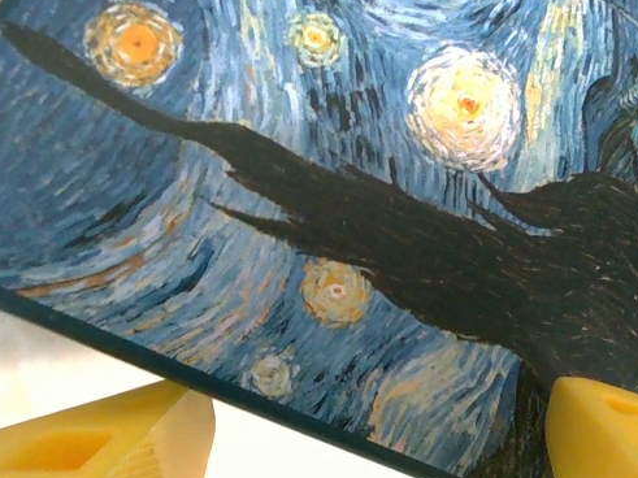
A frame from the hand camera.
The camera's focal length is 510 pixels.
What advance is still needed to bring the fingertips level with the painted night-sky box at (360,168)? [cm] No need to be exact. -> 1 centimetre
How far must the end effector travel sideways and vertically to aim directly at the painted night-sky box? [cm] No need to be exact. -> left: 0 centimetres and up: 4 centimetres
